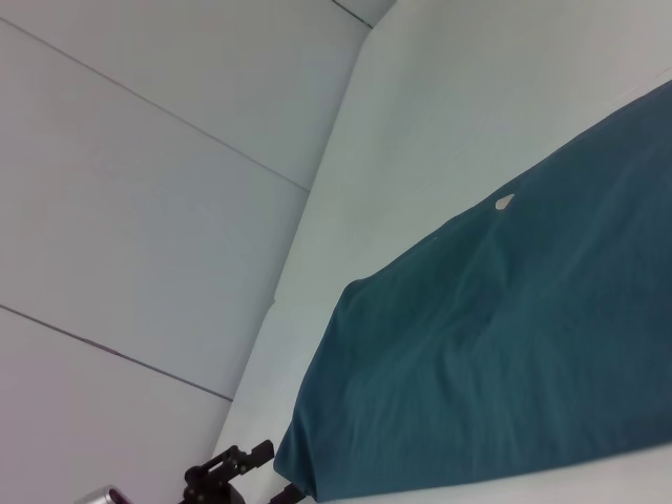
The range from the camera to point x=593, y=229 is 0.390 meters.
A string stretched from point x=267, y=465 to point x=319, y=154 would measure 0.613 meters.
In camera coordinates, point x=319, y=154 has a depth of 1.156 meters.
